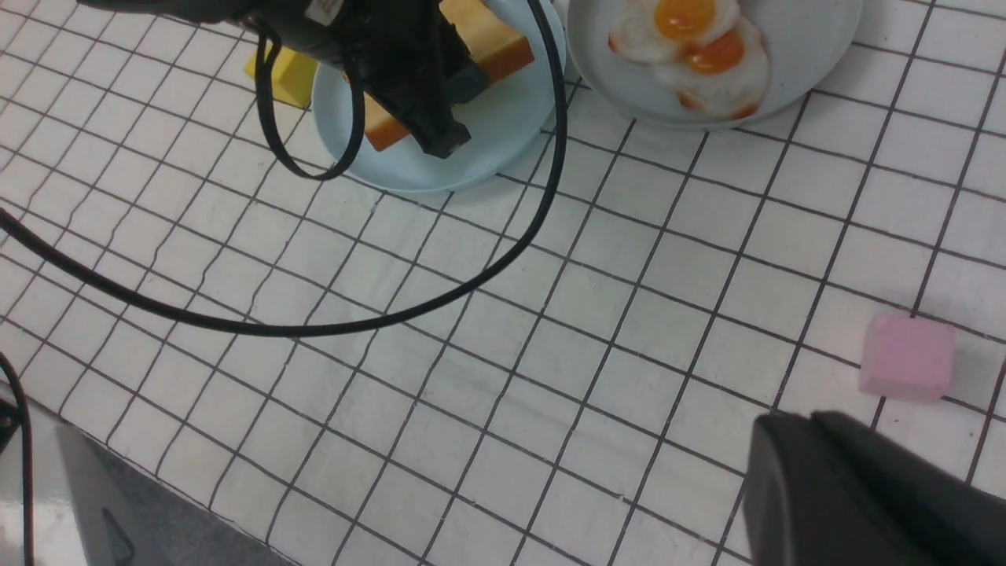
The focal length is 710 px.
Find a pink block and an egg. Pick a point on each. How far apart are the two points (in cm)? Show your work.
Pink block: pixel (906, 372), depth ≈ 34.4 cm
Egg: pixel (658, 26), depth ≈ 47.9 cm
Offset across the image ≈ 23.6 cm
Depth offset = 47.9 - 34.4 = 13.5 cm
Distance = sqrt(offset across the image^2 + depth offset^2) = sqrt(23.6^2 + 13.5^2) = 27.2 cm
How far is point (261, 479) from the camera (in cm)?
45.1
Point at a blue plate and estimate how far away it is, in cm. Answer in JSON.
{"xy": [504, 116], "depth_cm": 49.5}
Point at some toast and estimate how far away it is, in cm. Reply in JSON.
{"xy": [497, 44], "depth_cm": 45.3}
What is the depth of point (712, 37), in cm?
46.0
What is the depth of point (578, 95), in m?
0.49
